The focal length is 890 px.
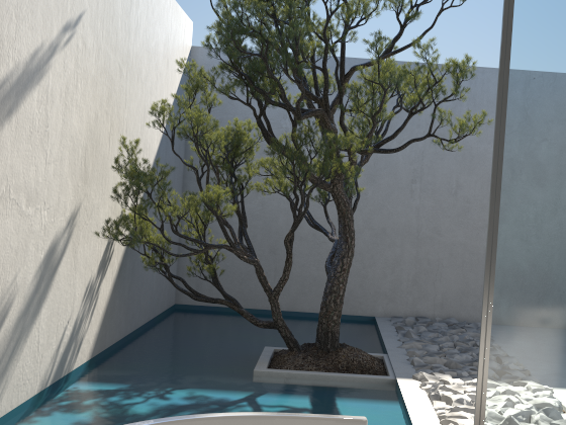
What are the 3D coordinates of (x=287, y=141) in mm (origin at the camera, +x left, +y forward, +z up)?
(-34, 6157, 488)

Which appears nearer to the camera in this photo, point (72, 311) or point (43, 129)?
point (43, 129)

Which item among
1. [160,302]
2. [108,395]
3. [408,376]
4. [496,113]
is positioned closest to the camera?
[496,113]

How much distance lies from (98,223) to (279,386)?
66.6 inches

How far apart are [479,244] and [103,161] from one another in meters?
4.64

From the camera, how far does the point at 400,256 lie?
955 cm

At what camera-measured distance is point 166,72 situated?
27.5 feet

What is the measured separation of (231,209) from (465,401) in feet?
6.45

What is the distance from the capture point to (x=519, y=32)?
3670mm

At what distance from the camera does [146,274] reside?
807 cm

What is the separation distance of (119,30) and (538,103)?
12.4 ft

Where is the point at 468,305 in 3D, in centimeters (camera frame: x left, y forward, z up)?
(-200, 951, -100)

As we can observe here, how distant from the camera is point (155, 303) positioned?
8.57m

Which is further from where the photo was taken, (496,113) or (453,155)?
(453,155)

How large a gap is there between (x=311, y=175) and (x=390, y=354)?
167 centimetres

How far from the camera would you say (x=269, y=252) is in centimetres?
962

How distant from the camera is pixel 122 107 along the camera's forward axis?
268 inches

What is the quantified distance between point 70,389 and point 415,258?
15.8 ft

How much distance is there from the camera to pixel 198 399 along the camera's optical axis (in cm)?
552

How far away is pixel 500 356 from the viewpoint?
3694 mm

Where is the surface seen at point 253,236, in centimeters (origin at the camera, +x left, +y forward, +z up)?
(31, 963, -26)

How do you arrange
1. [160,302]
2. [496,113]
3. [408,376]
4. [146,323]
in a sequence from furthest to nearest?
[160,302]
[146,323]
[408,376]
[496,113]
